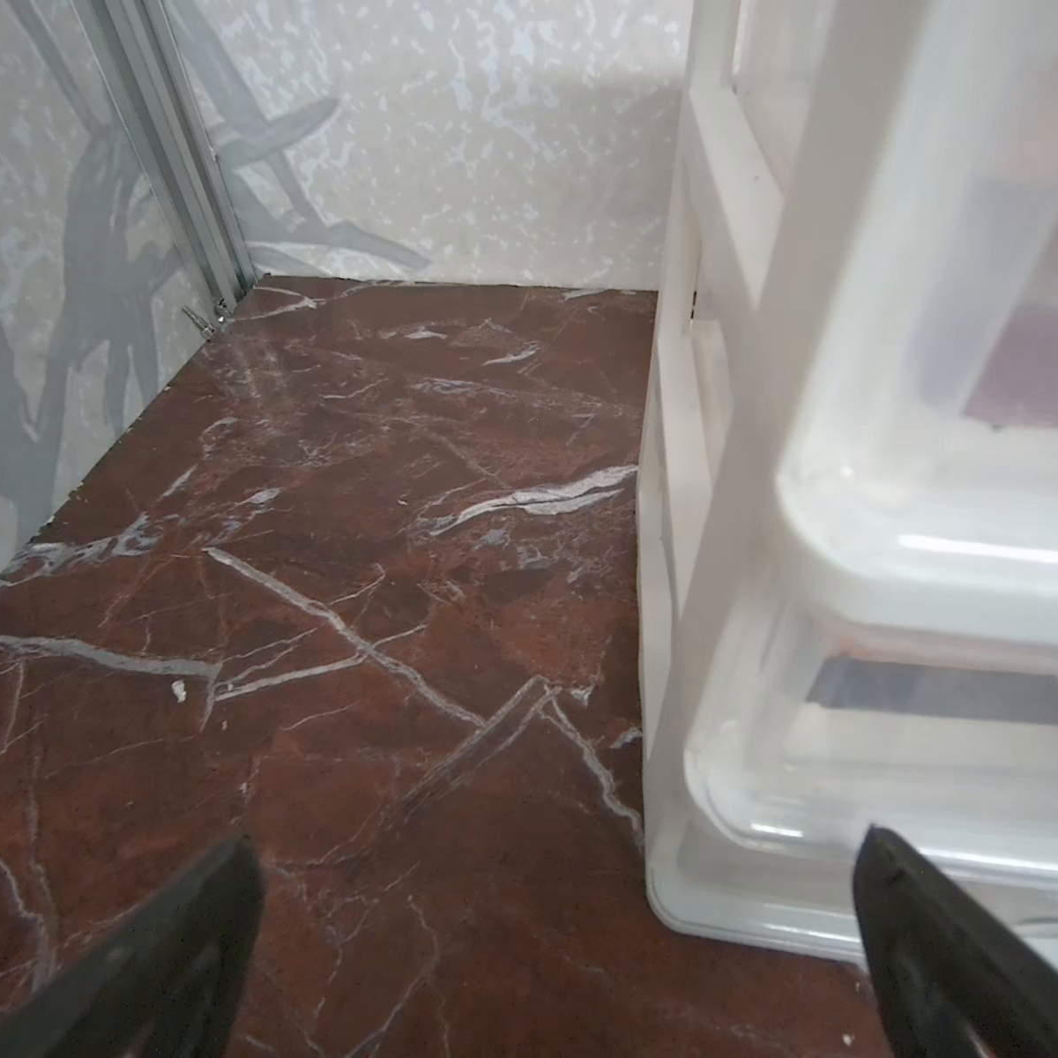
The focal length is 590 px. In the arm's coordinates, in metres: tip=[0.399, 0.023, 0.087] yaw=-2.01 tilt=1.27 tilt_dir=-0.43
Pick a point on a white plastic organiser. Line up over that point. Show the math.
White plastic organiser: at (1025, 450)
Going straight down, the gripper lands at: (559, 977)
Offset right in the picture ≈ 0.052 m
Offset up in the picture ≈ 0.019 m
Picture right, in the arm's axes = (cos(yaw), sin(yaw)) = (cos(-2.01), sin(-2.01)) = (-0.425, -0.905)
Picture up, in the arm's axes = (-sin(yaw), cos(yaw)) = (0.905, -0.425)
Move = offset right · picture right + offset up · picture up = 0.052 · (-0.425, -0.905) + 0.019 · (0.905, -0.425) = (-0.005, -0.055) m
New position = tip + move = (0.399, 0.023) + (-0.005, -0.055) = (0.394, -0.032) m
Distance to move = √((-0.005)² + (-0.055)²) = 0.055 m
Lined up to begin with (within 0.02 m)? 0.055 ≥ 0.02, so no
